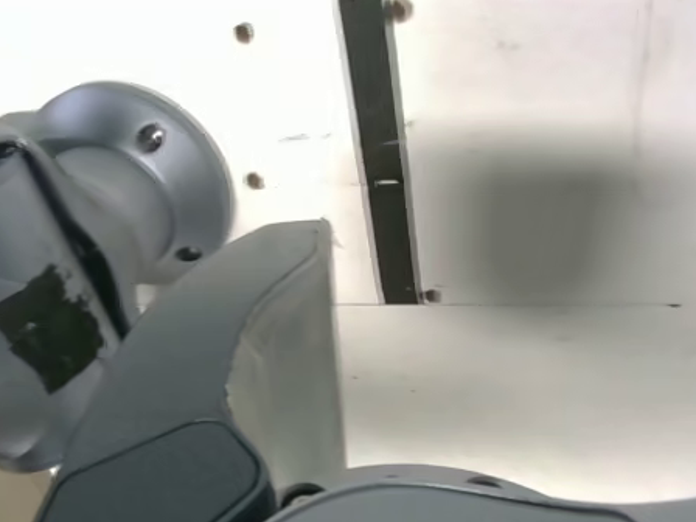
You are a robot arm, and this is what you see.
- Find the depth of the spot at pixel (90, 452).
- 7.0cm
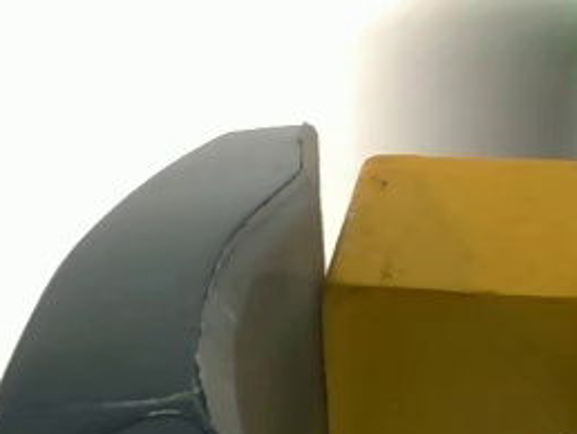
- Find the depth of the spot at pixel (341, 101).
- 28.3cm
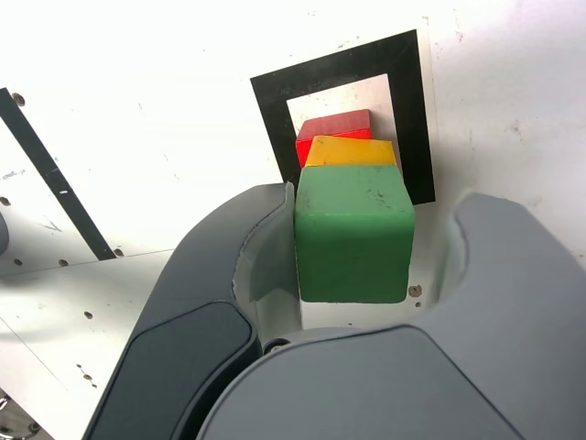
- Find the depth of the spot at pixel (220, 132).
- 23.8cm
